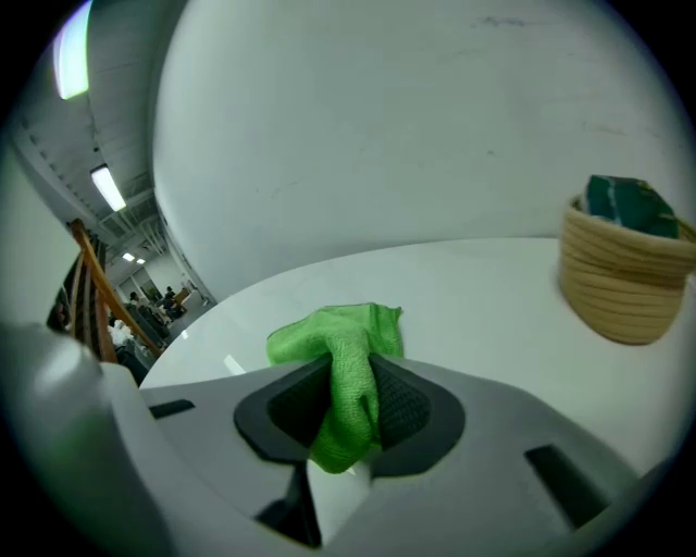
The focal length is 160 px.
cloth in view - yes
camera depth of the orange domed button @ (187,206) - no orange domed button in this image
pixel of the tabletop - (479,306)
